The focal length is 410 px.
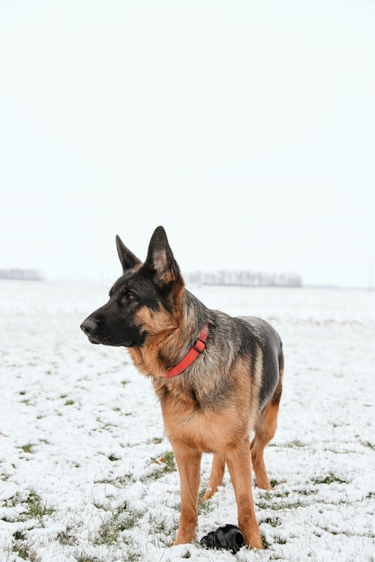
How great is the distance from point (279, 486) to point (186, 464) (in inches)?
71.0

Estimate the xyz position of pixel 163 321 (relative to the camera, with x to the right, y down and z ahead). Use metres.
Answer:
(-0.24, 0.41, 4.12)

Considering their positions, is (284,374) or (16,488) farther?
(284,374)

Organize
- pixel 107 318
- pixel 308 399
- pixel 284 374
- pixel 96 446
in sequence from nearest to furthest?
pixel 107 318 < pixel 96 446 < pixel 308 399 < pixel 284 374

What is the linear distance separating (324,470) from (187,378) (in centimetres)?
310

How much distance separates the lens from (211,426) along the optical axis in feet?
13.0

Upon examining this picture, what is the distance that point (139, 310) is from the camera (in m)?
4.12

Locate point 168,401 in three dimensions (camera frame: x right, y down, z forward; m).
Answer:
(-0.19, 1.22, 4.18)

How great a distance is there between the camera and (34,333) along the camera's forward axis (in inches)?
627

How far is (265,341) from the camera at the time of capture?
5215 millimetres

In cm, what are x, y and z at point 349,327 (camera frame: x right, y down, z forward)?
(858, 249, 2184)

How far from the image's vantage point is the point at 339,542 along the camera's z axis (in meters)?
3.96

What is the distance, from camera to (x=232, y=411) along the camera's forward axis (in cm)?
405

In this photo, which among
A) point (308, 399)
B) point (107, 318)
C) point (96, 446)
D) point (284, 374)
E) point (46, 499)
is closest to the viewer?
point (107, 318)

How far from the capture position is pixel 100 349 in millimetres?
14055

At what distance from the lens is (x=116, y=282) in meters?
4.36

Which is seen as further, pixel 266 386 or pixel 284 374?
pixel 284 374

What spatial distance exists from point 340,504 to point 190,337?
2.79 metres

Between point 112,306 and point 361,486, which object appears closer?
point 112,306

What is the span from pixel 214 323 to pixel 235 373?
0.59 m

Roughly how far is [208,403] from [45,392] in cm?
613

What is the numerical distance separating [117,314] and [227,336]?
1.21 metres

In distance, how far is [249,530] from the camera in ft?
13.5
